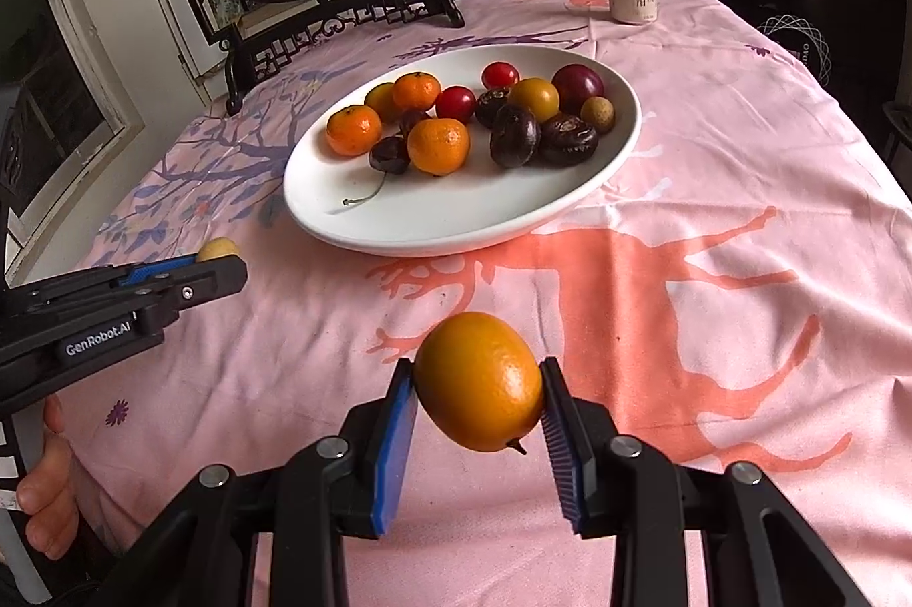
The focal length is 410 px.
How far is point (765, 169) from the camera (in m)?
0.217
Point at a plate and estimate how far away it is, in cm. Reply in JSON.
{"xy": [484, 205], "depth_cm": 24.3}
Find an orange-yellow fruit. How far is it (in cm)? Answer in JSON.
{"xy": [477, 377], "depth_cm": 10.0}
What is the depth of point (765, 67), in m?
0.302
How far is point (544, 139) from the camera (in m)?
0.247
